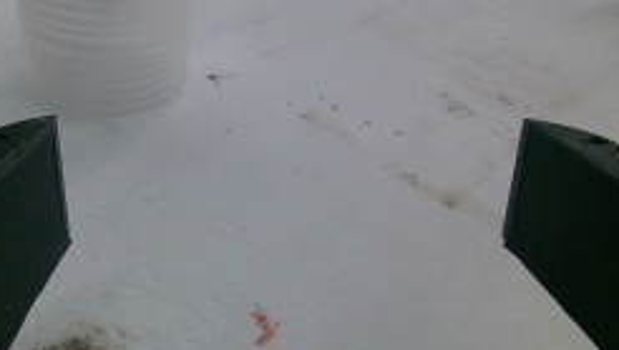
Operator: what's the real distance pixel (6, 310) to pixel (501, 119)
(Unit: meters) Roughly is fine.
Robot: About 0.24 m, straight-line.
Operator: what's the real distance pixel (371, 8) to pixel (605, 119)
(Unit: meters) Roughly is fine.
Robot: About 0.15 m, straight-line.
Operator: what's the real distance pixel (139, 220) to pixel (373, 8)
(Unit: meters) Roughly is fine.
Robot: About 0.24 m, straight-line.
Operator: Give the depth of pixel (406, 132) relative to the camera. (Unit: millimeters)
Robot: Pixel (406, 132) sits about 247 mm away.
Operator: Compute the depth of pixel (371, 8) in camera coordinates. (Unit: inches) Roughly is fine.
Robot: The camera is 14 in from pixel (371, 8).
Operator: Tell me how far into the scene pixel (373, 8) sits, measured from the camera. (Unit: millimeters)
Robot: Around 362 mm.
